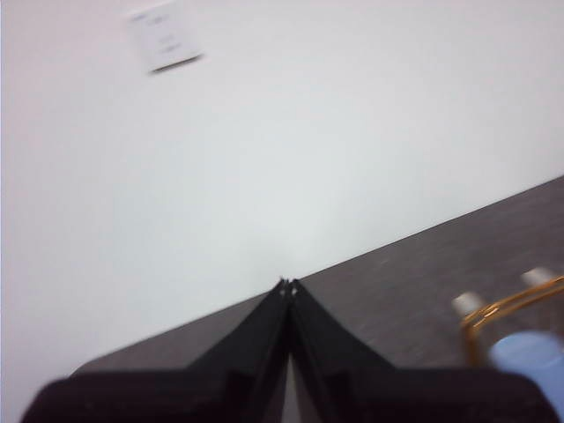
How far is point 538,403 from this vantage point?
0.053 m

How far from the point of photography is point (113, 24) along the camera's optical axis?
0.694m

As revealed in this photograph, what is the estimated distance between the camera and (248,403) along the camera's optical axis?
70 millimetres

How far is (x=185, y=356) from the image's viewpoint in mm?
706

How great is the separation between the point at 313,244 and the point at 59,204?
47.7 centimetres

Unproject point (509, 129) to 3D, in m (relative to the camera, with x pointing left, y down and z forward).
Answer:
(-0.468, -0.176, 0.852)

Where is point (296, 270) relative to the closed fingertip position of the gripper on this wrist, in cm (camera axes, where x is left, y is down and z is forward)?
(-1.7, 9.6, 69.4)

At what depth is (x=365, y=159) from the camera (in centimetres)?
79.4

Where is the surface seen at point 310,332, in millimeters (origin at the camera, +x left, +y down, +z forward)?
(-5, 28, 94)

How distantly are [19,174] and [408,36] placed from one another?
0.746 metres

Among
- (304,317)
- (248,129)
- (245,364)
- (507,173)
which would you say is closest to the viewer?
(245,364)

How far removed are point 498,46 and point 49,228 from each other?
917 millimetres

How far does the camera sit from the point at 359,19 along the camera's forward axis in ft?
2.424

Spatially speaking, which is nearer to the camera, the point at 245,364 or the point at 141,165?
the point at 245,364

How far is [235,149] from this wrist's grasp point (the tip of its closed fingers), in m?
0.631

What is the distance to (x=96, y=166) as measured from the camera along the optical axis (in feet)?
2.352

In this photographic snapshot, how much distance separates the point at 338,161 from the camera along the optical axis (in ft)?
2.566

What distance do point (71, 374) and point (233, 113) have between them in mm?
586

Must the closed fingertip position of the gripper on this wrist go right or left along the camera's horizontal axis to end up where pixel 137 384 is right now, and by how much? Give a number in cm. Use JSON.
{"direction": "left", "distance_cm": 2.1}

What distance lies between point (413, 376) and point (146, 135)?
734 mm

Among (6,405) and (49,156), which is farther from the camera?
(6,405)

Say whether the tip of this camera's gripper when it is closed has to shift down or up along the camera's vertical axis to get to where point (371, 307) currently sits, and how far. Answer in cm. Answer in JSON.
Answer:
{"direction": "down", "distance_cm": 13.5}

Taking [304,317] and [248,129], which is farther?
[248,129]

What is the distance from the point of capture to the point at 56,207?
0.718 m

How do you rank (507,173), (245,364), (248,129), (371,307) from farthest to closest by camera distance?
(507,173), (248,129), (371,307), (245,364)

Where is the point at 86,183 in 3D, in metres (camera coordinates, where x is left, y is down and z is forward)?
(0.361, -0.051, 0.719)

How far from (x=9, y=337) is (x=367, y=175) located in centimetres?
74.3
